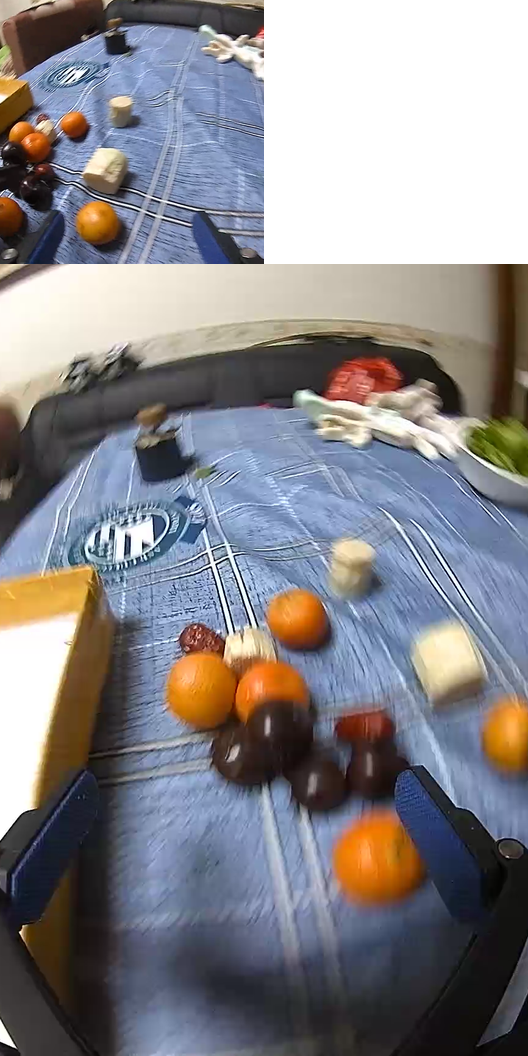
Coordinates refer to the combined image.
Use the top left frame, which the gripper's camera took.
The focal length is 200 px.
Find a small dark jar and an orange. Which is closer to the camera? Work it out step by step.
Small dark jar: pixel (116, 41), depth ≈ 41.5 cm
Orange: pixel (98, 222), depth ≈ 13.4 cm
Compare the depths: 13.4 < 41.5
Answer: orange
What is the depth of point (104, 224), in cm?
13.5
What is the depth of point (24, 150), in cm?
19.1
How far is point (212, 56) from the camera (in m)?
0.401
